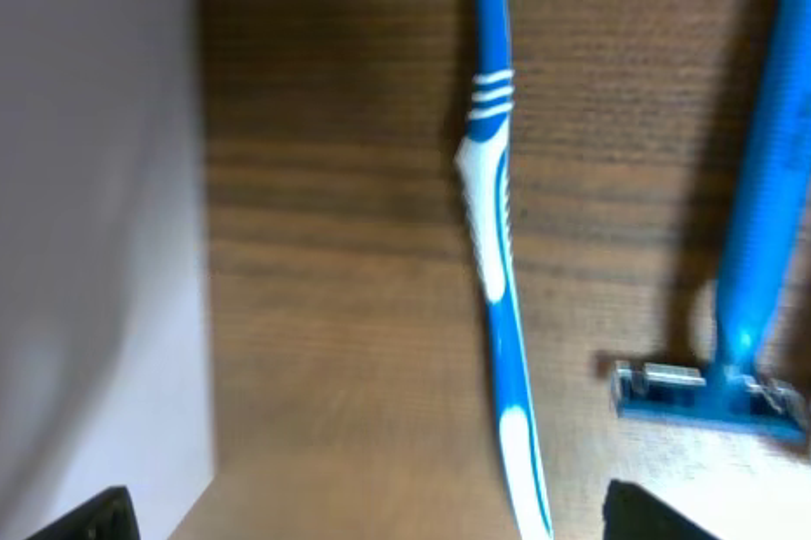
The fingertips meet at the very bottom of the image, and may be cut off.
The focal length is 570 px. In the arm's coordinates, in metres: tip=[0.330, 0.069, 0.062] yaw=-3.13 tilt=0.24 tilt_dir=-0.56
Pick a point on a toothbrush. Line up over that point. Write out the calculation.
Toothbrush: at (482, 155)
Where the gripper would land: (409, 358)
Offset right in the picture ≈ 0.017 m
Offset up in the picture ≈ 0.057 m
Picture right, in the arm's axes = (cos(yaw), sin(yaw)) = (cos(-3.13), sin(-3.13)) = (-1.000, -0.012)
Picture up, in the arm's axes = (-sin(yaw), cos(yaw)) = (0.012, -1.000)
Move = offset right * picture right + offset up * picture up = 0.017 * (-1.000, -0.012) + 0.057 * (0.012, -1.000) = (-0.016, -0.057) m
Goal = tip + move = (0.330, 0.069) + (-0.016, -0.057) = (0.314, 0.012) m
Length of the move = sqrt((-0.016)^2 + (-0.057)^2) = 0.059 m
Already lined up (within 0.02 m)? 0.059 >= 0.02, so no
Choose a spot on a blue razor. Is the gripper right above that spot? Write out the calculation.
Blue razor: at (726, 399)
Where the gripper would land: (409, 358)
Offset right in the picture ≈ 0.080 m
Offset up in the picture ≈ -0.001 m
Picture right, in the arm's axes = (cos(yaw), sin(yaw)) = (cos(-3.13), sin(-3.13)) = (-1.000, -0.012)
Picture up, in the arm's axes = (-sin(yaw), cos(yaw)) = (0.012, -1.000)
Move = offset right * picture right + offset up * picture up = 0.080 * (-1.000, -0.012) + (-0.001) * (0.012, -1.000) = (-0.080, 0.000) m
Goal = tip + move = (0.330, 0.069) + (-0.080, 0.000) = (0.250, 0.069) m
Length of the move = sqrt((-0.080)^2 + 0.000^2) = 0.080 m
Lined up (within 0.02 m)? 0.080 >= 0.02, so no
